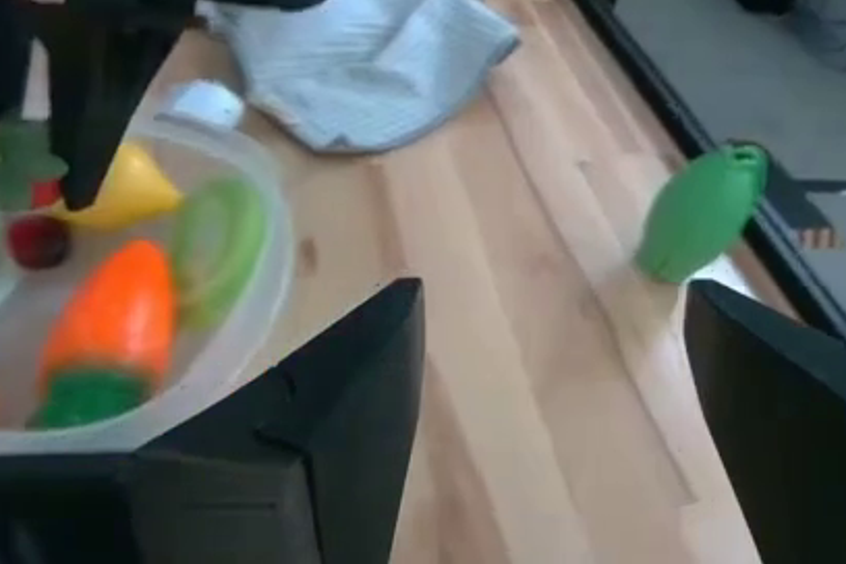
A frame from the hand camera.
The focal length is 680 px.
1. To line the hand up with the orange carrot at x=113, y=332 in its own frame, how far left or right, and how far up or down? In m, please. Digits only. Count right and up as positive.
-0.145, -0.069
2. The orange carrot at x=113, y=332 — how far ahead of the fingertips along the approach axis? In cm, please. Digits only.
10.1
